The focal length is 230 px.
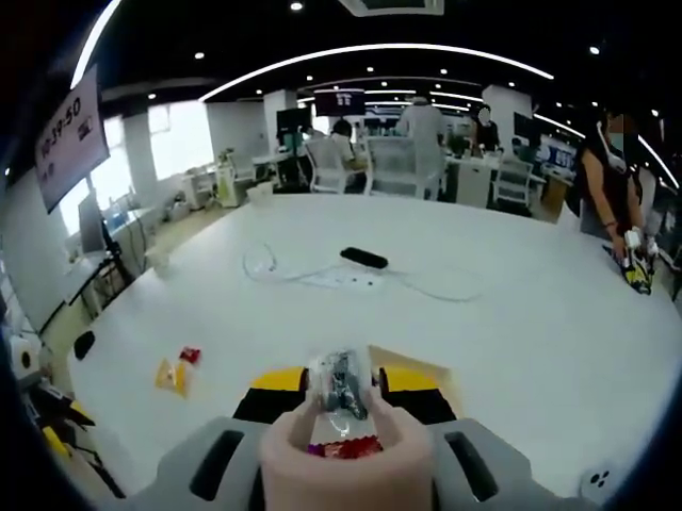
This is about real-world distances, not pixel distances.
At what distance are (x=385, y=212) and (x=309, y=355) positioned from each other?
0.591 metres

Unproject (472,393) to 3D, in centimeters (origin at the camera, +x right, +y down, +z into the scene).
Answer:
(17.1, 17.4, 23.1)

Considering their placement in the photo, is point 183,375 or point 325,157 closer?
point 183,375

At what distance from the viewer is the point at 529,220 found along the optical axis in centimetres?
69.7

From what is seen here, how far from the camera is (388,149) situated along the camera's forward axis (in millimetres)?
1545

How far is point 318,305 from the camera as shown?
406 millimetres

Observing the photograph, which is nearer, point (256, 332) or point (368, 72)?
point (256, 332)

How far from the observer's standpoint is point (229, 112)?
4359 mm

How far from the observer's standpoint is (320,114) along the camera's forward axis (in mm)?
2292

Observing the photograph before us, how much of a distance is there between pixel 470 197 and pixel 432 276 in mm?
2366

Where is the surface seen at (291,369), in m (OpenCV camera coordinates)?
(-0.025, 0.050, 0.096)

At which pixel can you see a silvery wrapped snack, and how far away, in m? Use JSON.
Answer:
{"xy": [339, 381], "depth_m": 0.113}

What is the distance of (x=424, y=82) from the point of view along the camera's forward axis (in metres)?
4.243

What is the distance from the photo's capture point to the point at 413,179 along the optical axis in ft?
5.295

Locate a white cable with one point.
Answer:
[299, 277]

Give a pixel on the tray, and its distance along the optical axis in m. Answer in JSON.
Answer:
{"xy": [415, 360], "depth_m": 0.260}

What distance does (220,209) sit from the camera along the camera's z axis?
12.247ft

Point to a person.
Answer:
(604, 175)

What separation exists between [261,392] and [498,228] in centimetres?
81.5

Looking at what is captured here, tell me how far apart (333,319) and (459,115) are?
6.501 m

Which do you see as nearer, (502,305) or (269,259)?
(502,305)
